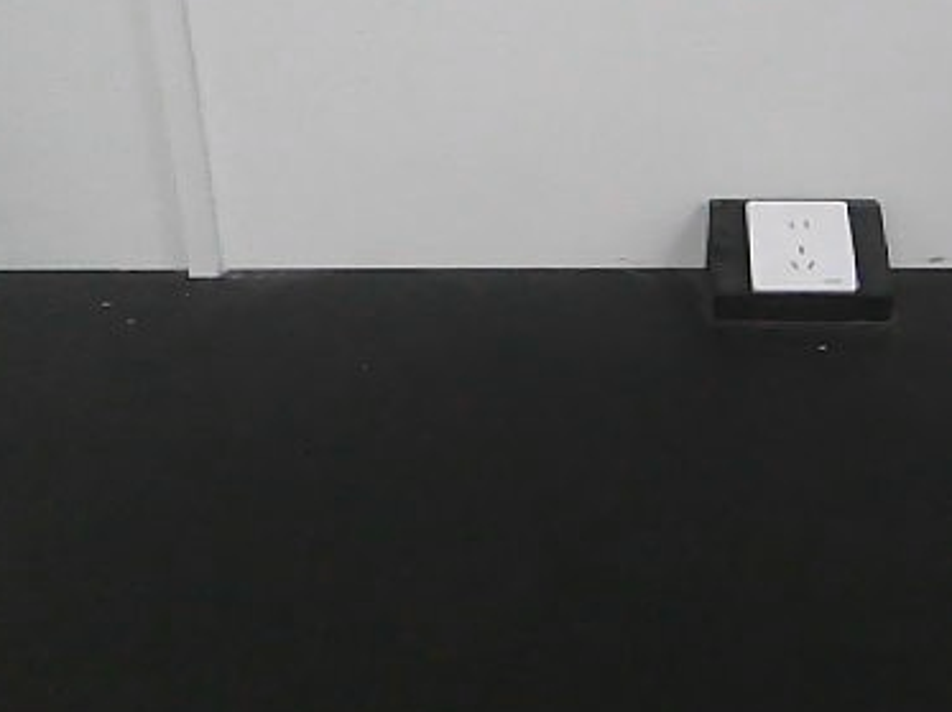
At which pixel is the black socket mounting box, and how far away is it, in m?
(766, 259), 1.026 m
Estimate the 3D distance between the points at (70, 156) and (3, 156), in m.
0.054
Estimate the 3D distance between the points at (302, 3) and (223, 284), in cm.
25.9
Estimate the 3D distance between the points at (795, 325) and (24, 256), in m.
0.675
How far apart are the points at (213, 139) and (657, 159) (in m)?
0.371
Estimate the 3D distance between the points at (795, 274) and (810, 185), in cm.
9.3
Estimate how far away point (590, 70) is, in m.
1.029
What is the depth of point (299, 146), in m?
1.053
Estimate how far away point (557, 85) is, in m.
1.038
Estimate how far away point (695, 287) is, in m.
1.077
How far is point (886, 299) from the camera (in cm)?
102.0
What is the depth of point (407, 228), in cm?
109.0
